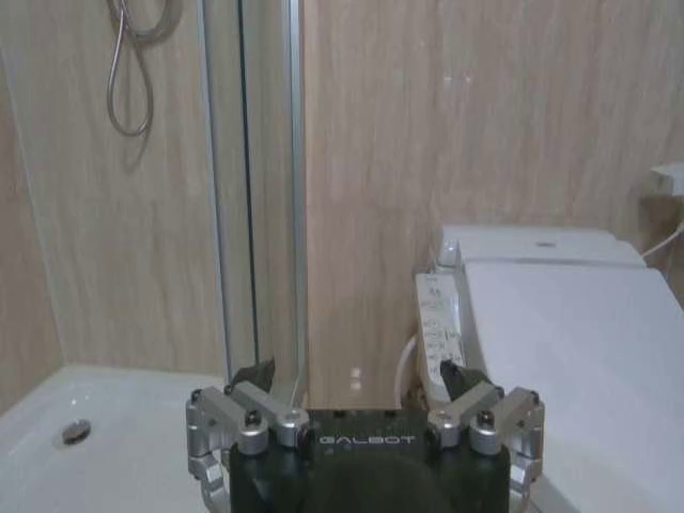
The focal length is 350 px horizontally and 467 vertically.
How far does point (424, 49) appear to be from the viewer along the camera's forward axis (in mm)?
917

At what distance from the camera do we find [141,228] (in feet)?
3.73

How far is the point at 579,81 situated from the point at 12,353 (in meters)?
1.76

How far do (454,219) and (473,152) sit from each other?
0.15 meters

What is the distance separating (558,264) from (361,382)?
26.43 inches

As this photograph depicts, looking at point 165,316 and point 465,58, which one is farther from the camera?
point 165,316

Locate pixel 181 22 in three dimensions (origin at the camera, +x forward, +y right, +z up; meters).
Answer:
(0.972, -0.466, 0.504)

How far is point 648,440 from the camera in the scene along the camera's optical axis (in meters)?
0.56

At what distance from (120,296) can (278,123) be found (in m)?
0.73

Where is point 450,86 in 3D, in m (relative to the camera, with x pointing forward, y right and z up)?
(0.934, 0.279, 0.355)

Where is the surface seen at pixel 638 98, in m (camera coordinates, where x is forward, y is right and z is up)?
(0.927, 0.782, 0.327)

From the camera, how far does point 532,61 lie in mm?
905

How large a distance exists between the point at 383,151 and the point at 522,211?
0.42 m

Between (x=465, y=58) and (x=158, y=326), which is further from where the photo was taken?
(x=158, y=326)

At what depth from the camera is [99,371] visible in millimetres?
1242

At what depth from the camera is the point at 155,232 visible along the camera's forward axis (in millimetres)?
1135

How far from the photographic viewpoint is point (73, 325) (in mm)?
1199

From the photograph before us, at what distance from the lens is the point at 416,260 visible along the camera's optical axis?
1076 millimetres

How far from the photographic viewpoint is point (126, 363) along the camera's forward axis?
4.033 ft

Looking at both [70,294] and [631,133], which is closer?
[631,133]

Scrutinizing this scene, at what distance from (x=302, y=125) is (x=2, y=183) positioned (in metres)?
0.90
